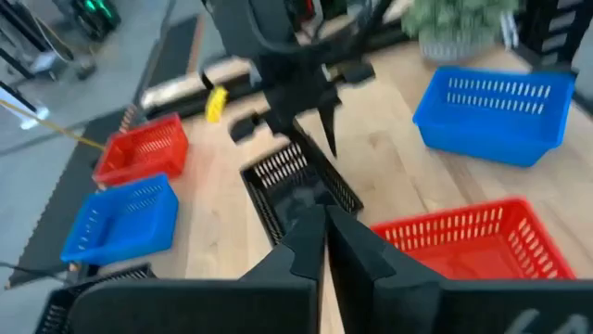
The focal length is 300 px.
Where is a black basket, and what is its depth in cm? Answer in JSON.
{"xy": [293, 181], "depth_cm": 45.6}
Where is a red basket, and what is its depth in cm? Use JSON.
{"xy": [145, 153], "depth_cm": 60.3}
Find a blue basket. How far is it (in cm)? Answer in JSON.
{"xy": [491, 115], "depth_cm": 41.5}
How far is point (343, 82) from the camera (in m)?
0.335
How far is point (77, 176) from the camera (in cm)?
221.1
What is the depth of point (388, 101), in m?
0.498
